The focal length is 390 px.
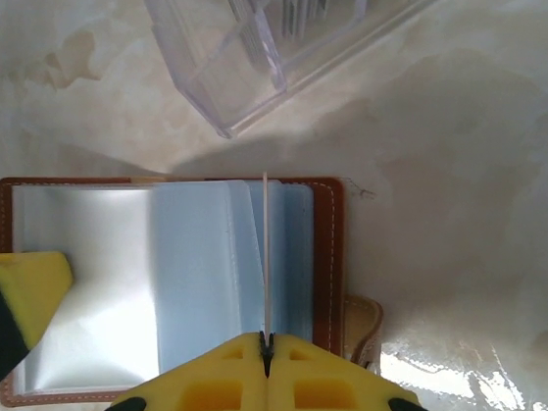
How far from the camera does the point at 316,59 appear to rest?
140 millimetres

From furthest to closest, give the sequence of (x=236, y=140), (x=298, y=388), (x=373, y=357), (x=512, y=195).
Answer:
(x=236, y=140) > (x=373, y=357) > (x=512, y=195) > (x=298, y=388)

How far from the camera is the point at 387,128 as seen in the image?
130 millimetres

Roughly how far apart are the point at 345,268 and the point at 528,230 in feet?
0.187

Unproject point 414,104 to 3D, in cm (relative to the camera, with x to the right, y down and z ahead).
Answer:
(4.6, -3.3, 12.6)

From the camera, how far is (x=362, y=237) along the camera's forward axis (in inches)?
5.36

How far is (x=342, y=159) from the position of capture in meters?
0.138

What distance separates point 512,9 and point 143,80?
0.475 ft

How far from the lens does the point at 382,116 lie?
5.15 inches

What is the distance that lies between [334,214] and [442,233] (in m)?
0.036

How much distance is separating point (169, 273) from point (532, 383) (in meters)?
0.126

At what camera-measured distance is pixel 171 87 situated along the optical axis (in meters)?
0.170

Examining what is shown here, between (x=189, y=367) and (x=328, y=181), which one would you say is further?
(x=328, y=181)

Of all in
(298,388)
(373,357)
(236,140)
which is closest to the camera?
(298,388)

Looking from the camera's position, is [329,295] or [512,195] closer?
[512,195]

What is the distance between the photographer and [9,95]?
22.6cm

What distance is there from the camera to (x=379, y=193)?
0.133m

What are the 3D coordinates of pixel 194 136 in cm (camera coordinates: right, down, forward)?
(-3.4, -3.0, 16.6)

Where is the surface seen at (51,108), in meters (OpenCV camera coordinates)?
(-0.122, -0.053, 0.208)

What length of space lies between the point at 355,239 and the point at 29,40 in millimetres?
211

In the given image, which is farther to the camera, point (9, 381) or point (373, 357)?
point (9, 381)

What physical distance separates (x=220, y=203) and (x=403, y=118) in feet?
0.226

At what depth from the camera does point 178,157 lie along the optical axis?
0.171 metres
